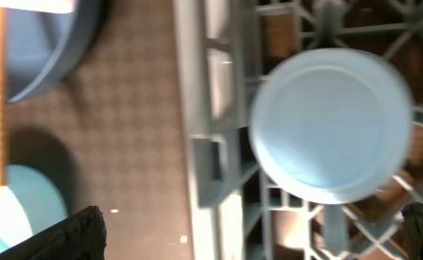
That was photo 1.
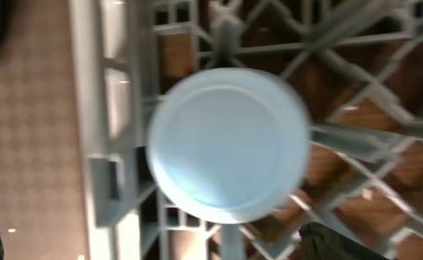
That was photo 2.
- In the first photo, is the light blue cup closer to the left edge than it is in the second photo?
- No.
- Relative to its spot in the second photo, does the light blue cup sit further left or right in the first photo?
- Right.
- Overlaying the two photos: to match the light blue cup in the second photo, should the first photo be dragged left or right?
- Left.
